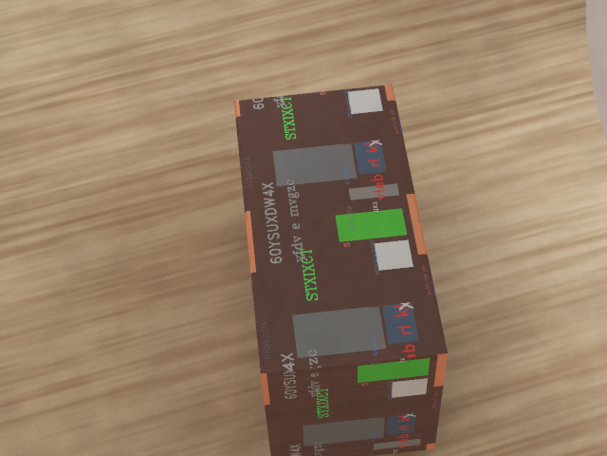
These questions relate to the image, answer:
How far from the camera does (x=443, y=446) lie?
45.8 centimetres

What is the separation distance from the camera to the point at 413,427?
44.0 cm

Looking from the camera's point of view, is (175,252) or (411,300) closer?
(411,300)

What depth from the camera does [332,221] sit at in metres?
0.428

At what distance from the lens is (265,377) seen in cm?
39.6

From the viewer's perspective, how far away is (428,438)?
448 mm

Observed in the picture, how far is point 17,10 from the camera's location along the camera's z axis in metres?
0.605

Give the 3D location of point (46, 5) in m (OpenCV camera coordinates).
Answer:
(-0.132, -0.114, 0.607)

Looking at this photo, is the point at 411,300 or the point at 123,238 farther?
the point at 123,238

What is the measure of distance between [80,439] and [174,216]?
0.367ft

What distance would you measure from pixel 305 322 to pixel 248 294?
10.0 cm

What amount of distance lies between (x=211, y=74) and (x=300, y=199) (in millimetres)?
160

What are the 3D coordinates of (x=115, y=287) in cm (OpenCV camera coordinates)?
(-8.0, 2.5, 50.5)

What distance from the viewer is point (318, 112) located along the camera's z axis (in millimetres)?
459

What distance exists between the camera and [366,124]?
454 millimetres

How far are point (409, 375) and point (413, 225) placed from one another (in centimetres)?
5.5

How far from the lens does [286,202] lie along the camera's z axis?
43.4 centimetres

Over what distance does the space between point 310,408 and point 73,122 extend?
0.213 metres

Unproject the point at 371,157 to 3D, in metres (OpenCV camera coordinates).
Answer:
(0.025, -0.026, 0.445)
